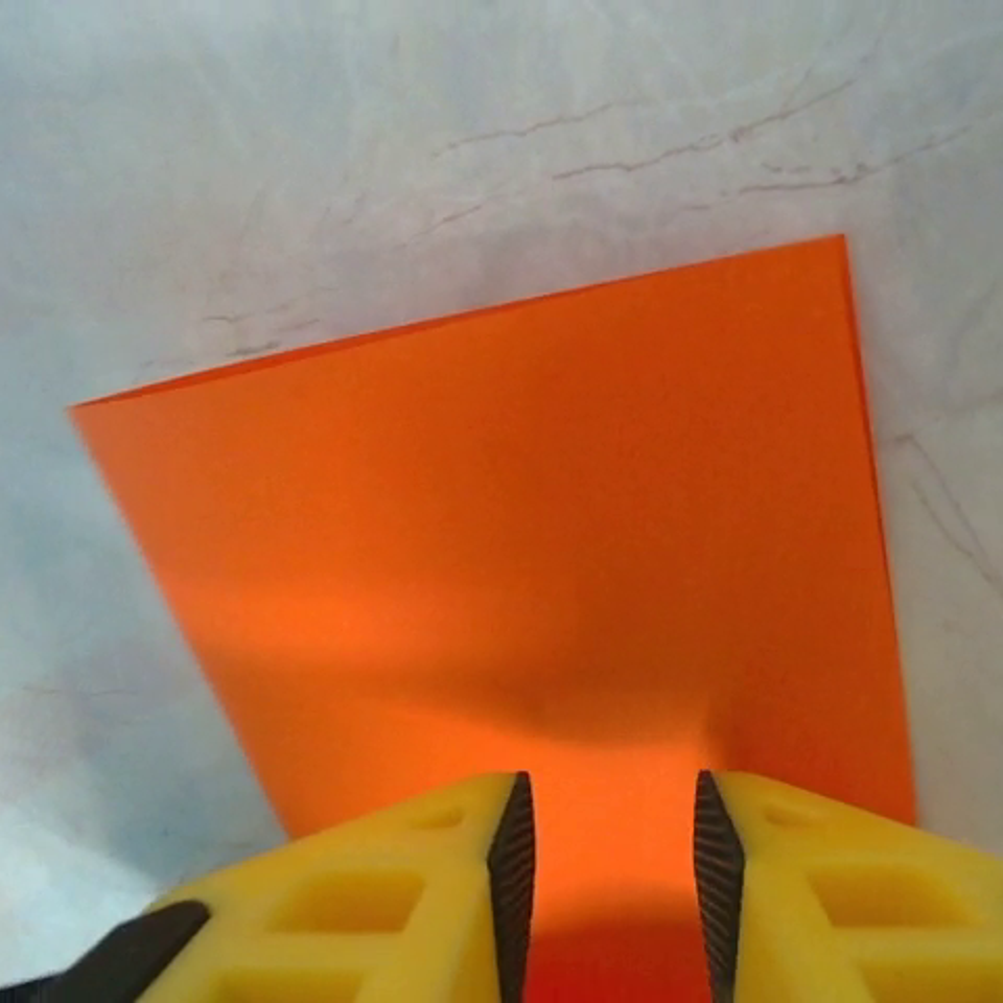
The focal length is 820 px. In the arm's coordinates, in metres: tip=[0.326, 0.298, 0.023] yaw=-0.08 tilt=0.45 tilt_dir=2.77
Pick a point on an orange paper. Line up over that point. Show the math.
Orange paper: at (561, 538)
Spot straight below the gripper: (644, 767)
Error right in the picture ≈ -0.009 m
Error up in the picture ≈ 0.029 m
Picture right, in the arm's axes = (cos(yaw), sin(yaw)) = (cos(-0.08), sin(-0.08)) = (0.997, -0.080)
Picture up, in the arm's axes = (-sin(yaw), cos(yaw)) = (0.080, 0.997)
Move = error right · picture right + error up · picture up = -0.009 · (0.997, -0.080) + 0.029 · (0.080, 0.997) = (-0.007, 0.030) m
New position = tip + move = (0.326, 0.298) + (-0.007, 0.030) = (0.319, 0.328) m
Distance to move = √((-0.007)² + 0.030²) = 0.031 m
Lined up already (within 0.02 m)? 0.031 ≥ 0.02, so no
